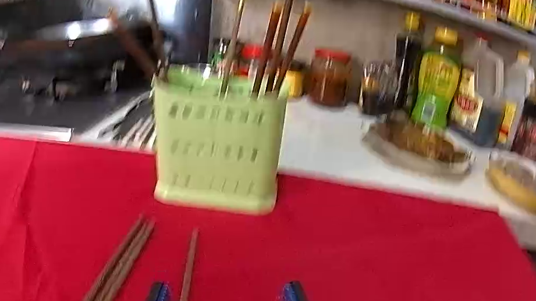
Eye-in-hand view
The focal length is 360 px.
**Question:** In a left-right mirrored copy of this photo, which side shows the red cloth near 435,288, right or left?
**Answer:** left

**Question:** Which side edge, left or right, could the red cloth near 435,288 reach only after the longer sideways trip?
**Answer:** left

